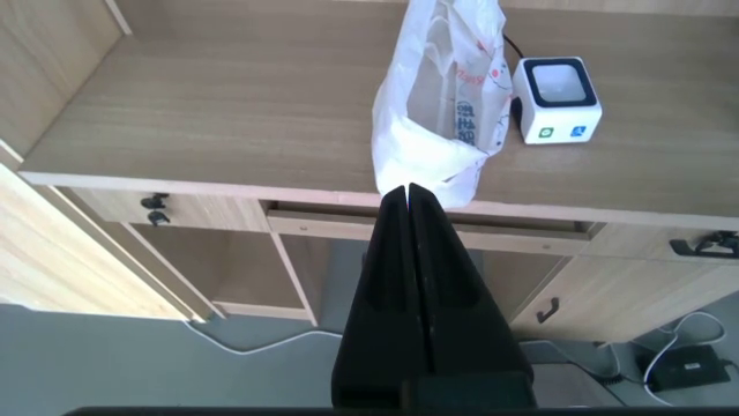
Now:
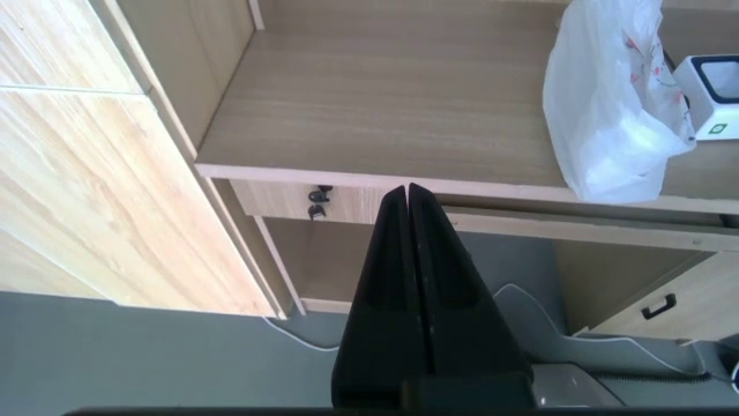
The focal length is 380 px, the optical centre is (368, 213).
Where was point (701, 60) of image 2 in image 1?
[534, 63]
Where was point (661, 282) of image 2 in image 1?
[541, 286]
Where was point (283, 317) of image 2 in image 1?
[200, 320]
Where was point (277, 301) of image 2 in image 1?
[186, 304]
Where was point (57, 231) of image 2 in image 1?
out of view
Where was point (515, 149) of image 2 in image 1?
[342, 154]
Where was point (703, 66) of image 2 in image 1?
[535, 69]
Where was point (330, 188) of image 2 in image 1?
[166, 195]
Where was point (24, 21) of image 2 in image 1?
out of view
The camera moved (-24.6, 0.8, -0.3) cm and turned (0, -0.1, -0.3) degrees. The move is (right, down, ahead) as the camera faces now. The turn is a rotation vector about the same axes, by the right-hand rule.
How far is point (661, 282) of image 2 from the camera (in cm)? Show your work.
Match in image 1: (541, 286)
Lens distortion: small
Corrected for the turn = (541, 286) rotated by (0, 0.1, 0.3) degrees = (541, 287)
Disparity in x = 541 - 661 = -120 px
Pixels from centre = 541 - 368 = 173 px
Depth = (focal length × move right - pixels from centre × move ahead) / disparity = (380 × (-24.6) - 173 × (-0.3)) / (-120) = (-9348 - (-51.9)) / (-120) = -9296.1 / (-120) = 77.5 cm
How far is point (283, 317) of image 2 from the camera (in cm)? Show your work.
Match in image 1: (200, 320)
Lens distortion: small
Corrected for the turn = (200, 320) rotated by (0, 0.1, 0.3) degrees = (200, 319)
Disparity in x = 200 - 283 = -83 px
Pixels from centre = 200 - 368 = -168 px
Depth = (focal length × move right - pixels from centre × move ahead) / disparity = (380 × (-24.6) - (-168) × (-0.3)) / (-83) = (-9348 - 50.4) / (-83) = -9398.4 / (-83) = 113.2 cm
